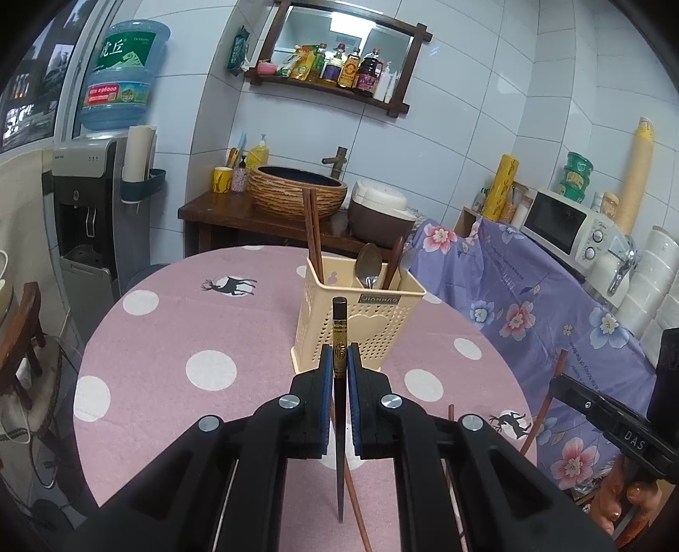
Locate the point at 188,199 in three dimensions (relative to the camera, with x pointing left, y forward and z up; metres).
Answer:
(0.567, 0.815, 0.317)

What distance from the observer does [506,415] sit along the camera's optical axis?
35.3 cm

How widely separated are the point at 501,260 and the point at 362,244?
2.094 feet

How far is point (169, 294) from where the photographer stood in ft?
1.30

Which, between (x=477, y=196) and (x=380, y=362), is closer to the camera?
(x=380, y=362)

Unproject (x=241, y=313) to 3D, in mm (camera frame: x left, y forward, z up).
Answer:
(169, 420, -48)

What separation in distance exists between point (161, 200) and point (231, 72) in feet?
1.92

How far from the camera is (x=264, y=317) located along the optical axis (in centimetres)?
42.8

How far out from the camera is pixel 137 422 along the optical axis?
197 mm

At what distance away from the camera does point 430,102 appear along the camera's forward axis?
1.01 metres

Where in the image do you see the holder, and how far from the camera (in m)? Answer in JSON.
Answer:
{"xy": [361, 314], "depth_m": 0.299}

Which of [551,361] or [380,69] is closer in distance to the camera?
[551,361]

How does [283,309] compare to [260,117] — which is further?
[260,117]

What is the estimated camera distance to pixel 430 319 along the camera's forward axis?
1.870 feet

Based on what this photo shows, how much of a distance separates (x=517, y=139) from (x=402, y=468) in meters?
1.70

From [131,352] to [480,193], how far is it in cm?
159.7

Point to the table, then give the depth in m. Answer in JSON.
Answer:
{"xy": [169, 331], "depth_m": 0.329}

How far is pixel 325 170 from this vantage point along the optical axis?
1.18 meters

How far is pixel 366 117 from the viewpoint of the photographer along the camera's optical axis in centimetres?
105.0

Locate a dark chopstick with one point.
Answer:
(339,322)
